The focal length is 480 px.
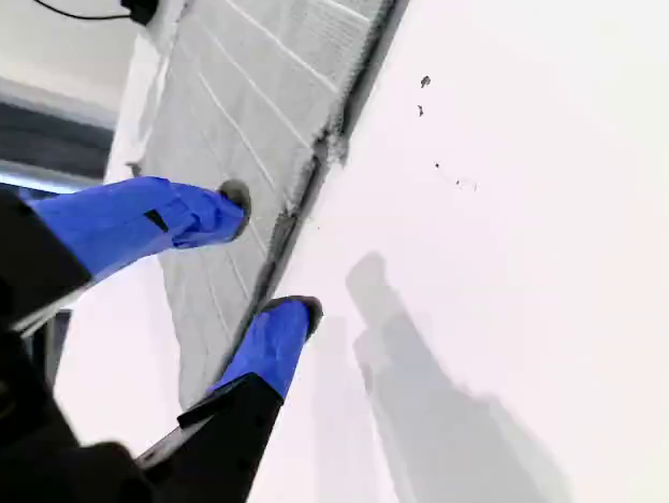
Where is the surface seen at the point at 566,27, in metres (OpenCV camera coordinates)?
(0.054, -0.052, 0.113)

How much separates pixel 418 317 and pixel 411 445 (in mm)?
35

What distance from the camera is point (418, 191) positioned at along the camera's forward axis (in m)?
0.147

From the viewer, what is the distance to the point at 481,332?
4.76 inches

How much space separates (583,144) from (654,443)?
0.201 feet

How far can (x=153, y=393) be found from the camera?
1.120 feet

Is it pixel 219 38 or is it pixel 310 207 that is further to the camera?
pixel 219 38

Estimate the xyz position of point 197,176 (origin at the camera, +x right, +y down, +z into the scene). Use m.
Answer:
(-0.089, -0.048, 0.315)

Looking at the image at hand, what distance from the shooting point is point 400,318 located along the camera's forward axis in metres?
0.145

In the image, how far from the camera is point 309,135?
195 millimetres

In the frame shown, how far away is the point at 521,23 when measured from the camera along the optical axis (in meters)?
0.124

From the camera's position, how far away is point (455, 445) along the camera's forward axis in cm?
12.2

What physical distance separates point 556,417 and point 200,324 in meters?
0.215

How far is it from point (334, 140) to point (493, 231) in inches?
3.15

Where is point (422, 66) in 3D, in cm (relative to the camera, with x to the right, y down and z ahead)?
(2.8, -5.8, 15.3)

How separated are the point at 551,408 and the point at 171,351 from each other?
10.70 inches

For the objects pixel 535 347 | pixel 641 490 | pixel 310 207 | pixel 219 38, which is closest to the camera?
pixel 641 490

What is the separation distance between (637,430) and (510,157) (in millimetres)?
66

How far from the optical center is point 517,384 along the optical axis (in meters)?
0.111

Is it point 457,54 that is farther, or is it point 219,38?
point 219,38

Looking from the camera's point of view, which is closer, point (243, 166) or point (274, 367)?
point (274, 367)

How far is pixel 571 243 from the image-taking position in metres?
0.105

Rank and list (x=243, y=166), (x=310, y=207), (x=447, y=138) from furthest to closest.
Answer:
(x=243, y=166), (x=310, y=207), (x=447, y=138)
